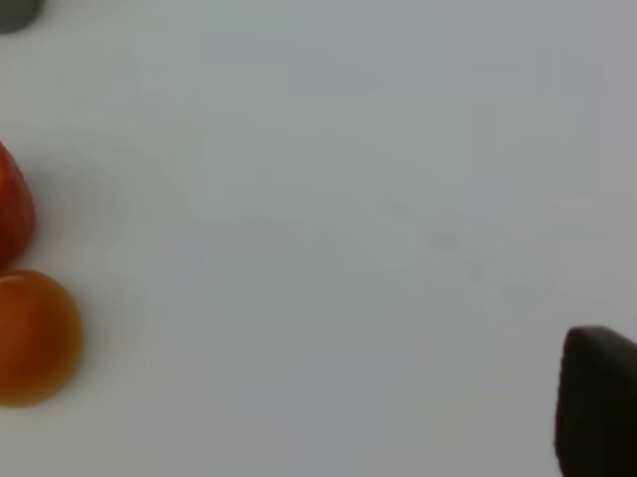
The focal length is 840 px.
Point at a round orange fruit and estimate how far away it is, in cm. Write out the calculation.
Position in the image: (11, 328)
Endpoints: (11, 271), (11, 405)
Size in pixels = 405 - 271 = 134 px
Real size: about 6.1 cm
Distance = focal length * real size / size in pixels = 840 * 6.1 / 134 = 38.2 cm
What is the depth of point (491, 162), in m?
0.46
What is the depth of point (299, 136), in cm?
48.0
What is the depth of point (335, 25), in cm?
52.6
